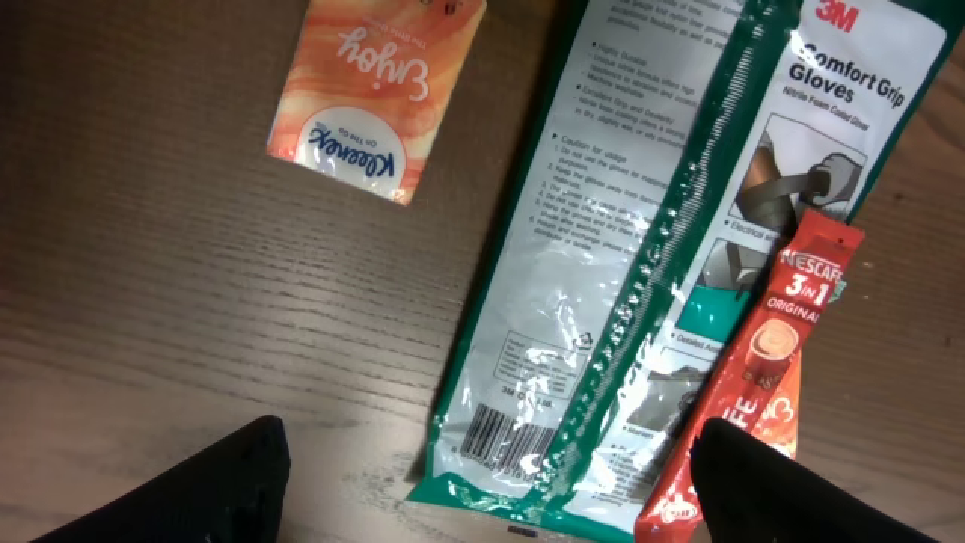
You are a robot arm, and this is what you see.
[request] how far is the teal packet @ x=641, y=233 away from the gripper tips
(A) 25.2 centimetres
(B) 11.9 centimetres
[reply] (B)
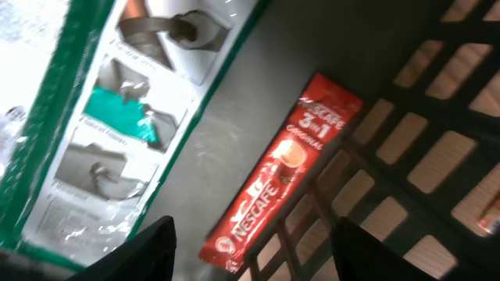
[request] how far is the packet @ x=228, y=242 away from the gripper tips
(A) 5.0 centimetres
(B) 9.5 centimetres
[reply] (B)
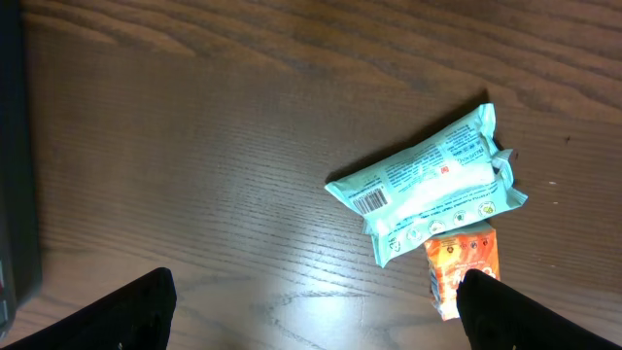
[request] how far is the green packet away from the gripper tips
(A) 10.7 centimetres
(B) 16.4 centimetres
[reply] (B)
